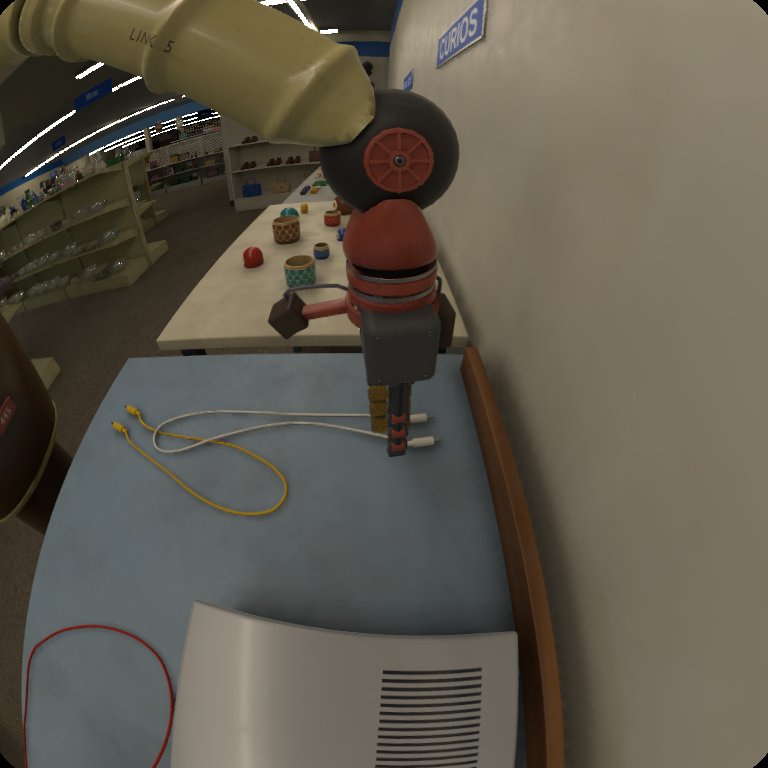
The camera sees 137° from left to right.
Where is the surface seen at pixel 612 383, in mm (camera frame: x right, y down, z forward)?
(202, 0, 235)

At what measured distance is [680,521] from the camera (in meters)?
0.14

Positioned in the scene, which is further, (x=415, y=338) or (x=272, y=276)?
(x=272, y=276)

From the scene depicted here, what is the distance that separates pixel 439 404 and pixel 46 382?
2834 mm

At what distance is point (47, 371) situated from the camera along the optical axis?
1480mm

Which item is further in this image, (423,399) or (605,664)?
(423,399)

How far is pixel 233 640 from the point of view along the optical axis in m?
0.17

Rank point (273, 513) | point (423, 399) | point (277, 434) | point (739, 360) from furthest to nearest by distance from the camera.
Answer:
point (423, 399), point (277, 434), point (273, 513), point (739, 360)

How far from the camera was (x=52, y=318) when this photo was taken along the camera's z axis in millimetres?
2161

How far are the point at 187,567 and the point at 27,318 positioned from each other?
4904 mm

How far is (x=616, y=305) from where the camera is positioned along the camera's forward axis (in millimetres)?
224

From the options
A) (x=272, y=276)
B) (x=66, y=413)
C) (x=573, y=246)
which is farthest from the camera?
(x=66, y=413)

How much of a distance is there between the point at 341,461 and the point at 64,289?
14.471ft

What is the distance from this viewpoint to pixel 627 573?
0.18m

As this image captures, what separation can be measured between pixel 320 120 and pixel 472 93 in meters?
0.66

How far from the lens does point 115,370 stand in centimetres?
165.6

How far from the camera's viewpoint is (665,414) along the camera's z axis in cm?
17.1

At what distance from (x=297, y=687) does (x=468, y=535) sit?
0.25m

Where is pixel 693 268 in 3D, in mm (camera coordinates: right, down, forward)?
(208, -78, 134)

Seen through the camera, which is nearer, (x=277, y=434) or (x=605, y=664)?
(x=605, y=664)

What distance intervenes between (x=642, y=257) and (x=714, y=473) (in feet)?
0.56

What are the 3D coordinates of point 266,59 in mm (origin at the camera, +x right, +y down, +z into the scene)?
(-53, -147, 85)

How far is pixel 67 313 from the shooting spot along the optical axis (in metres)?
2.21
